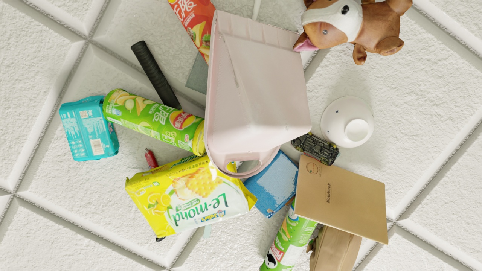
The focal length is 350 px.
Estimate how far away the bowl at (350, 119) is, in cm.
72.6
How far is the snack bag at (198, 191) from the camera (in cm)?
72.0
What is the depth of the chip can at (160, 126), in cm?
66.8
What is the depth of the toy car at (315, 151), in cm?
75.3
